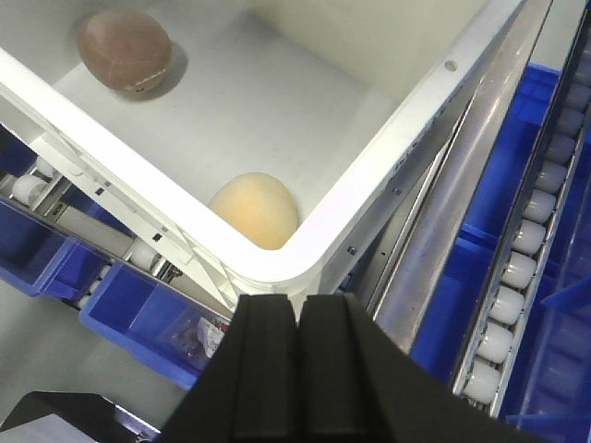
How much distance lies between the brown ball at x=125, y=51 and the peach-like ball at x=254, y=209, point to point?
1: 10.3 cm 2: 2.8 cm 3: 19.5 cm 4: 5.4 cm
3
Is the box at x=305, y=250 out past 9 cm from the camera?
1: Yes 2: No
1
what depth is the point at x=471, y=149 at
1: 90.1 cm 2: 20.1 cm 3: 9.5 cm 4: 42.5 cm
4
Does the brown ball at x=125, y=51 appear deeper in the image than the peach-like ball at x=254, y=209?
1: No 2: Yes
2
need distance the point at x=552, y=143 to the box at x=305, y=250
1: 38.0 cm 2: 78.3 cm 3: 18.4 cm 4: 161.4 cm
1
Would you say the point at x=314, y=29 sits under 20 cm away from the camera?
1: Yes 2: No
2
